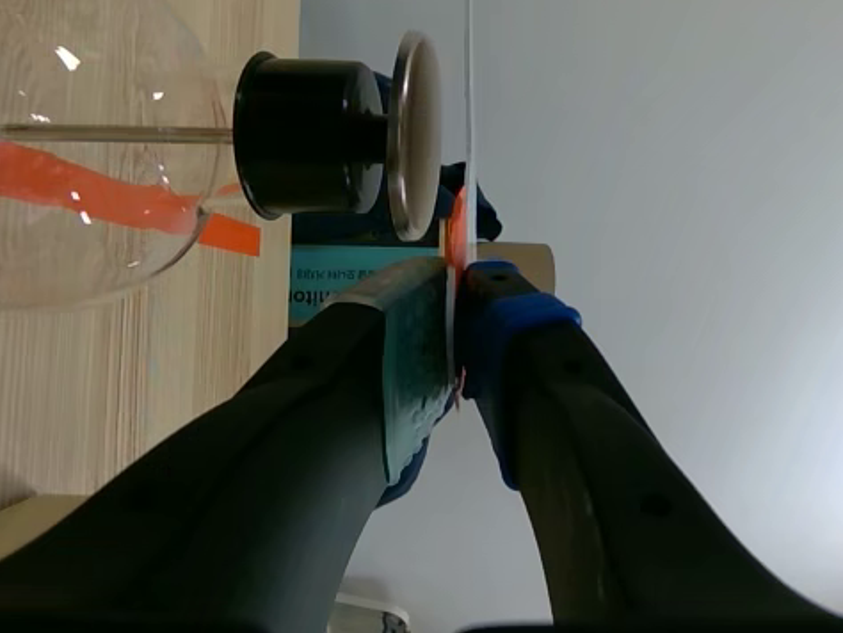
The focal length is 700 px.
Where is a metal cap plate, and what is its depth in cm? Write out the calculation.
Position in the image: (415, 134)
Opposite edges: (413, 32), (413, 240)
Size in pixels = 240 - 32 = 208 px
True size ≈ 4.6 cm
Distance from the camera = focal length · true size / size in pixels = 700 · 4.6 / 208 = 15.5 cm
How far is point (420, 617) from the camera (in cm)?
223.9
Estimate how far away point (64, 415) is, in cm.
26.7
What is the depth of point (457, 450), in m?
1.602
